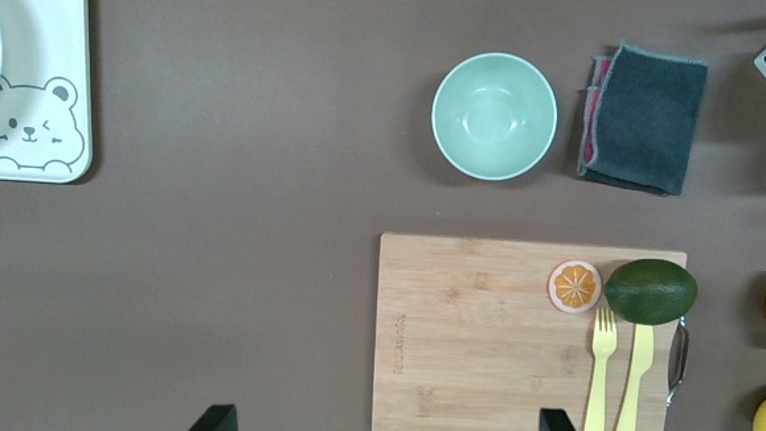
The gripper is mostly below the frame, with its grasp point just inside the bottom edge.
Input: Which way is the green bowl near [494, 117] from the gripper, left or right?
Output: Compared with the jaws, the green bowl is off to the right.
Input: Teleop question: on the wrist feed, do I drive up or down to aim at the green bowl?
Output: In the wrist camera frame, the gripper points at the green bowl by going up.
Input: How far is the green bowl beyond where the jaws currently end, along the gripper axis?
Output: Along the gripper's pointing direction, the green bowl lies ahead of the fingertips by 38.2 cm.
